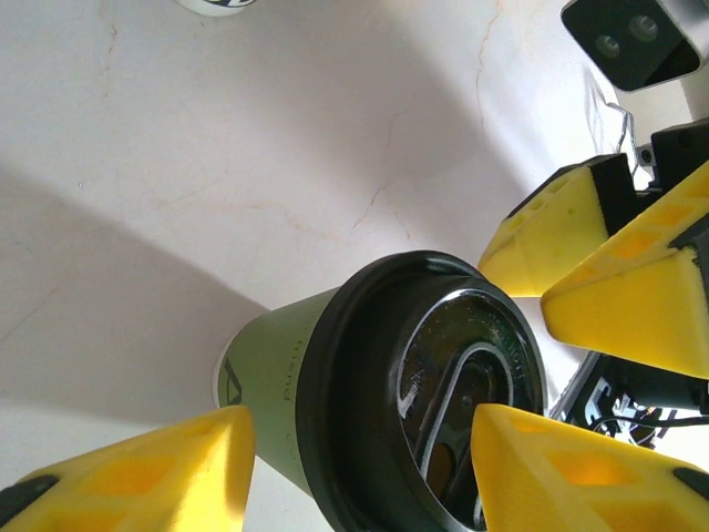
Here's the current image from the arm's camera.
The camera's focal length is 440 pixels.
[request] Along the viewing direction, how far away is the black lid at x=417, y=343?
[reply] Around 107 millimeters
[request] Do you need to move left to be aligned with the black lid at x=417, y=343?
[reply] No
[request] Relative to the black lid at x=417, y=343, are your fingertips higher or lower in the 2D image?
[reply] Lower
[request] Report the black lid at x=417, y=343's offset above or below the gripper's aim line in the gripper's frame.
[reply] Up 8 millimeters
